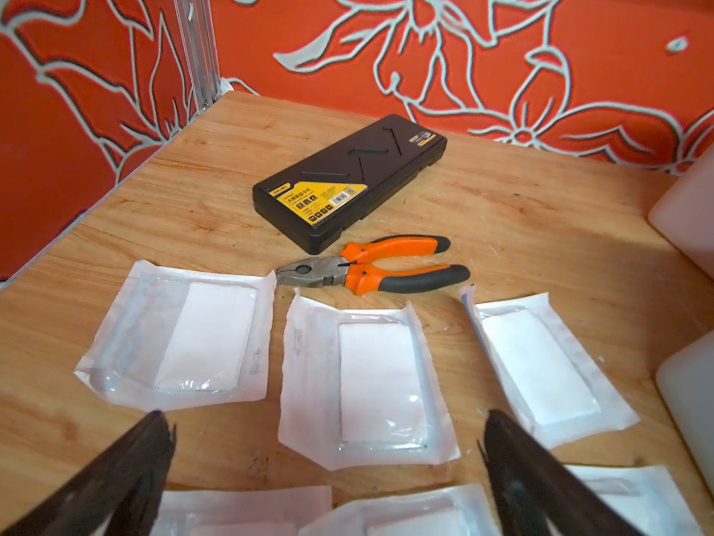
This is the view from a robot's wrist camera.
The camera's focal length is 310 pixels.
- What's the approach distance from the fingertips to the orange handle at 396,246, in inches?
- 7.3 in.
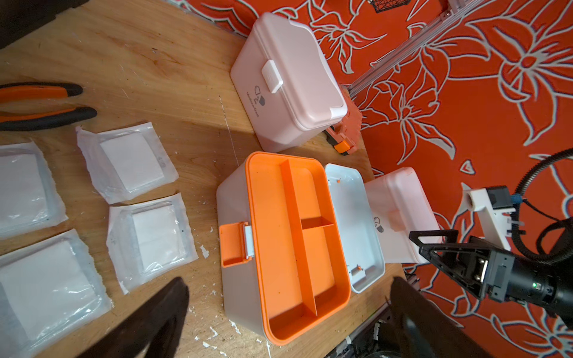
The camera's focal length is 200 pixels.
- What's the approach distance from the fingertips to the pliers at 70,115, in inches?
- 7.7 in.
